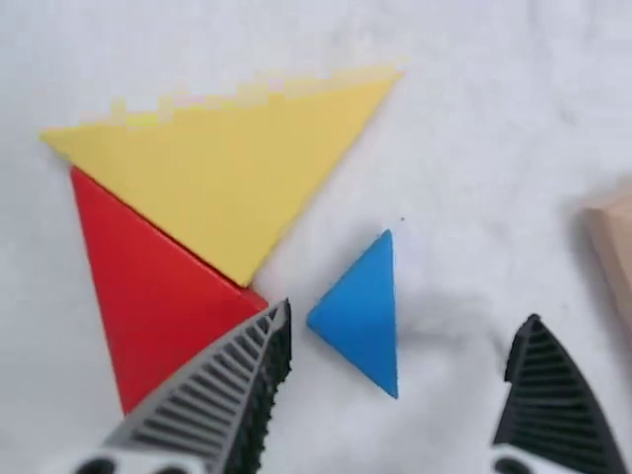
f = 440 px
measured depth of point (240, 78)	119 mm
estimated depth of point (588, 407)	86 mm
real distance point (240, 78) to point (115, 352)	82 mm
distance from point (592, 381) to point (72, 156)	156 mm
point (115, 352) distance from viewpoint	124 mm
nearest pick (point (220, 392), point (592, 381))	point (220, 392)
farther object (point (540, 390) | point (72, 156))	point (72, 156)
true distance point (588, 407) to point (540, 390)	9 mm
